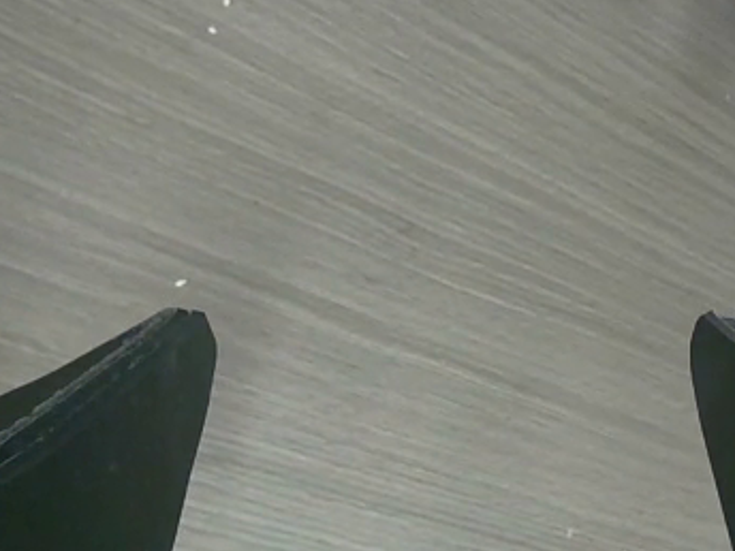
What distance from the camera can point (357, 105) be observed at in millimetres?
359

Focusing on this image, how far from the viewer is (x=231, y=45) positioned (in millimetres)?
338

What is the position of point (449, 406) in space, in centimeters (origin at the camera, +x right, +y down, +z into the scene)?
(3.5, 5.5, 35.7)

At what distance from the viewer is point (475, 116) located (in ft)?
1.262

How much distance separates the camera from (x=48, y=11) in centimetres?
31.0

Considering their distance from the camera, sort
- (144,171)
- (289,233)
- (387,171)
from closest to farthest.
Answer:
(144,171)
(289,233)
(387,171)

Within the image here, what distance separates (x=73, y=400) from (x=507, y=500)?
0.289 m

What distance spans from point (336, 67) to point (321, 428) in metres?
0.150

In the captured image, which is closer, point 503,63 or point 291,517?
point 291,517

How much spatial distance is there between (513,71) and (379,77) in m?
0.074

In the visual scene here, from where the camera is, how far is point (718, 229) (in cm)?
44.4

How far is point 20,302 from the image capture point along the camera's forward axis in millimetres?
294

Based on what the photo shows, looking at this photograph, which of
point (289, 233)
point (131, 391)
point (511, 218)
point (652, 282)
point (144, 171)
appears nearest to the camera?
point (131, 391)

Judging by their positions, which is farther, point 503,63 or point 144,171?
point 503,63

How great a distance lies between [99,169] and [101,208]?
1.4 centimetres

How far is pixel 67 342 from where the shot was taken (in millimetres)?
299

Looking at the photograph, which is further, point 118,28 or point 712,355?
point 118,28

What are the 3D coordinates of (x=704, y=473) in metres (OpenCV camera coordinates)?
(0.171, 0.101, 0.414)

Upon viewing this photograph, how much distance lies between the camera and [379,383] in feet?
1.133

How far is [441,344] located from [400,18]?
0.147 metres

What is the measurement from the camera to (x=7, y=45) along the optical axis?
303 millimetres

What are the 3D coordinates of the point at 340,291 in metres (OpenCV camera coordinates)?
(-0.010, 0.006, 0.343)

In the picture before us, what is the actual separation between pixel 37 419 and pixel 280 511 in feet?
0.770
